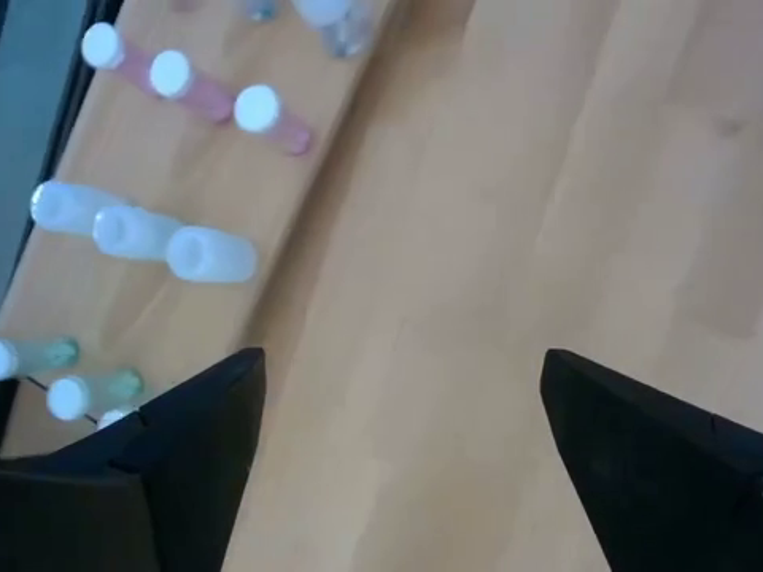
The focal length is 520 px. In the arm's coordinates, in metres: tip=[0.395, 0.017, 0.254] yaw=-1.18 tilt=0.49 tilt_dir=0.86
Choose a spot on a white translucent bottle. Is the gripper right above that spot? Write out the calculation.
White translucent bottle: at (10, 358)
Where the gripper would land: (460, 349)
Offset right in the picture ≈ -0.283 m
Offset up in the picture ≈ -0.004 m
Picture right, in the arm's axes = (cos(yaw), sin(yaw)) = (cos(-1.18), sin(-1.18)) = (0.381, -0.925)
Picture up, in the arm's axes = (-sin(yaw), cos(yaw)) = (0.925, 0.381)
Move = offset right × picture right + offset up × picture up = -0.283 × (0.381, -0.925) + (-0.004) × (0.925, 0.381) = (-0.112, 0.260) m
New position = tip + move = (0.395, 0.017) + (-0.112, 0.260) = (0.283, 0.277) m
Length of the move = √((-0.112)² + 0.260²) = 0.283 m
Lined up (within 0.02 m)? 0.283 ≥ 0.02, so no
